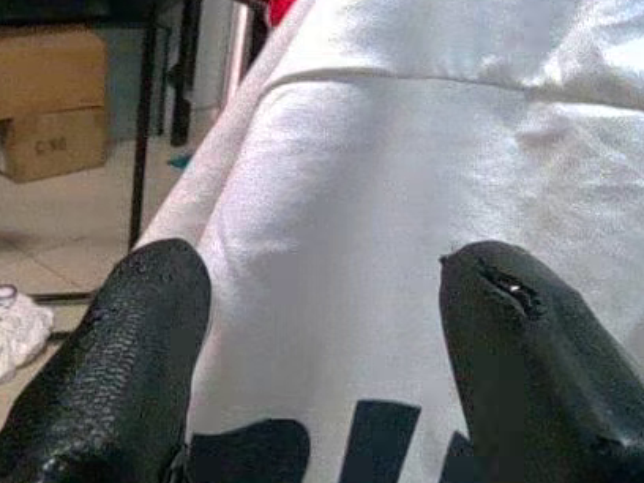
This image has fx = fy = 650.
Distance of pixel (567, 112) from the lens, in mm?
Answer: 183 mm from the camera.
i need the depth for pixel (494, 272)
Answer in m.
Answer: Somewhere near 0.085 m.
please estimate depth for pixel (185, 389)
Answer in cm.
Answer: Pixel (185, 389) sits about 8.3 cm away.
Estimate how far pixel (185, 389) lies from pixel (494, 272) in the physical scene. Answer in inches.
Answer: Straight line: 1.7 in.
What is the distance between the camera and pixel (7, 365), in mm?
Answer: Depth: 1204 mm.
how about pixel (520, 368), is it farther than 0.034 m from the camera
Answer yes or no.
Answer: yes
